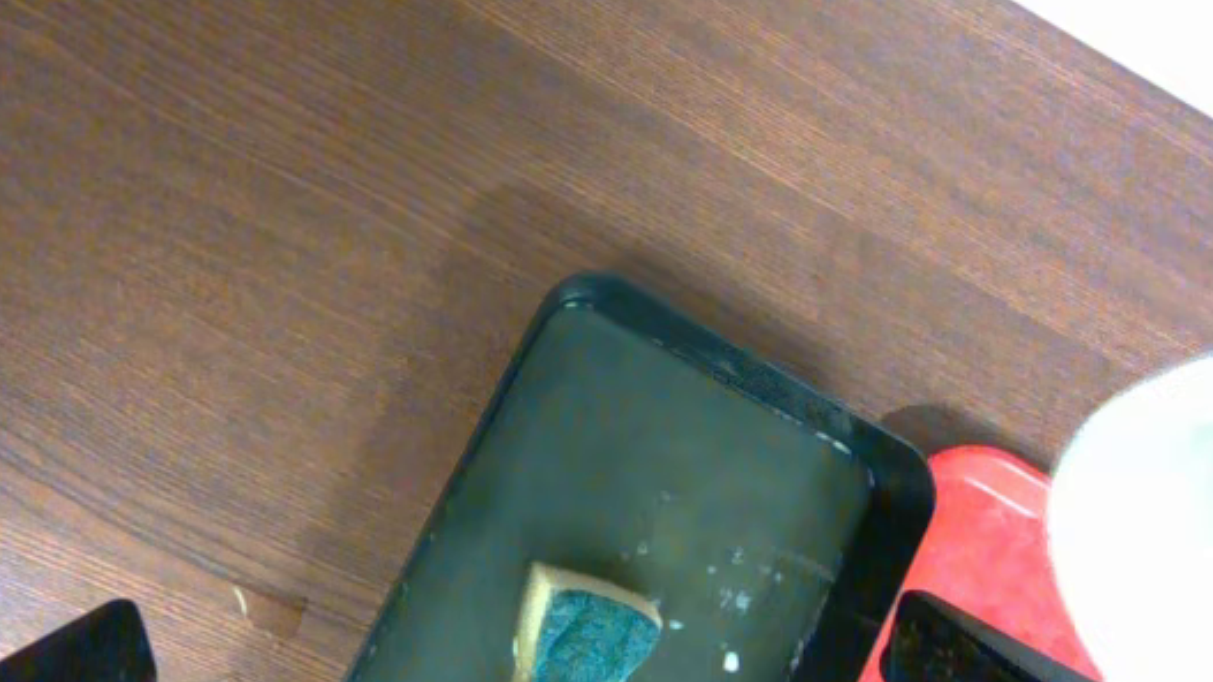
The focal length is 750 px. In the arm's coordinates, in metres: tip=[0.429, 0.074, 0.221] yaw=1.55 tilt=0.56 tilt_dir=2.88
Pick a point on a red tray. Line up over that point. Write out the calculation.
Red tray: at (979, 565)
Where the gripper would land: (444, 499)
Error right in the picture ≈ 0.256 m
Error up in the picture ≈ -0.035 m
Picture right, in the arm's axes = (cos(yaw), sin(yaw)) = (cos(1.55), sin(1.55)) = (0.021, 1.000)
Picture up, in the arm's axes = (-sin(yaw), cos(yaw)) = (-1.000, 0.021)
Move = error right × picture right + error up × picture up = 0.256 × (0.021, 1.000) + (-0.035) × (-1.000, 0.021) = (0.040, 0.255) m
Goal = tip + move = (0.429, 0.074) + (0.040, 0.255) = (0.469, 0.329) m
Length of the move = √(0.040² + 0.255²) = 0.258 m
Lined up already (within 0.02 m)? 0.258 ≥ 0.02, so no
